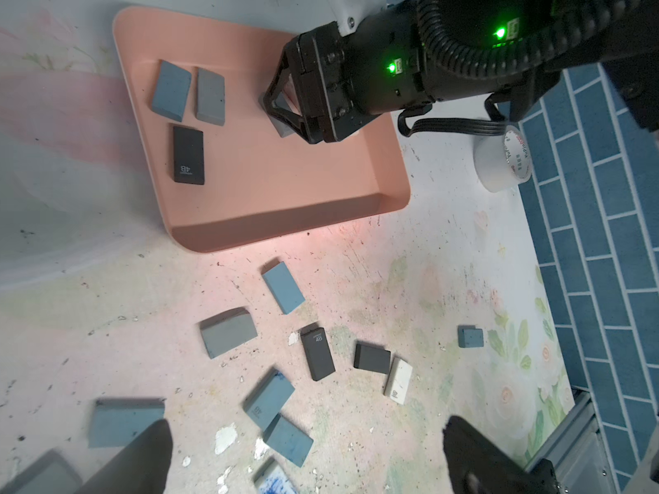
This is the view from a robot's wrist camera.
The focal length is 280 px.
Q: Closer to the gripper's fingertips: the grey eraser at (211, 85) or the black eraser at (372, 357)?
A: The black eraser.
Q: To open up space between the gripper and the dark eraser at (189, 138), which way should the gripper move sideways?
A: Right.
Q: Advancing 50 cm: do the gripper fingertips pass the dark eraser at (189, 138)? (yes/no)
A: Yes.
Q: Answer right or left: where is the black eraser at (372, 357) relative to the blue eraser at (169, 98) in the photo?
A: Right.
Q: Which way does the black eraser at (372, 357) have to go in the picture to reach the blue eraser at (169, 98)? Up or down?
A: Up.
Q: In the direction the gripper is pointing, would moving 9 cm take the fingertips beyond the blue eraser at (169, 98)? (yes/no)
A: No.
